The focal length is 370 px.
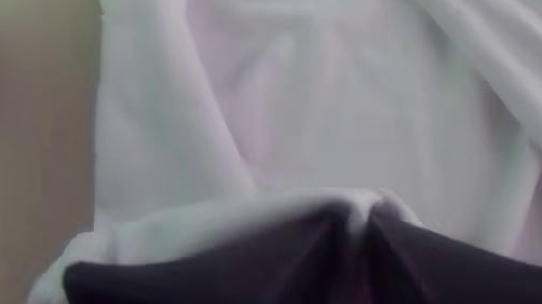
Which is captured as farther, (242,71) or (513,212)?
(242,71)

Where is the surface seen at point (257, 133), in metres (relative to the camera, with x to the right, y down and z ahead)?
(-0.007, -0.009, 0.188)

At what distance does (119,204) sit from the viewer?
6.87 inches

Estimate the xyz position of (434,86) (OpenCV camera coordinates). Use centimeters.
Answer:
(8.9, -3.6, 18.8)

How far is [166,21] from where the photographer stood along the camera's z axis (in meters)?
0.190

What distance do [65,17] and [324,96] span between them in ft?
0.656

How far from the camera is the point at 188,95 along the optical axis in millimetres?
177

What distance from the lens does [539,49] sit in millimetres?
162

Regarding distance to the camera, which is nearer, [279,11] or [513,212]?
[513,212]

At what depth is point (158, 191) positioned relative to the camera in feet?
0.566

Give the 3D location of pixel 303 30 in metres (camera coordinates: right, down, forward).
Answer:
(0.018, -0.070, 0.207)

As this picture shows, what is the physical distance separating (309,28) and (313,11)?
0.045ft

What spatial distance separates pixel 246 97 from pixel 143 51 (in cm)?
6.4

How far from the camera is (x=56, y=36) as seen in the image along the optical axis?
22.7cm

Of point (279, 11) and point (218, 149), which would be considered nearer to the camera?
point (218, 149)

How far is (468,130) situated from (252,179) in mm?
116

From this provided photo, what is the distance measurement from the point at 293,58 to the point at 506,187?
0.135 meters

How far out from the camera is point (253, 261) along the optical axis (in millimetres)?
65

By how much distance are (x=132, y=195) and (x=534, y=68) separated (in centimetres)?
22.3

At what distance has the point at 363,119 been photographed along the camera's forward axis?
18.6 cm

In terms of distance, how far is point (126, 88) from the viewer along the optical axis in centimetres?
19.0
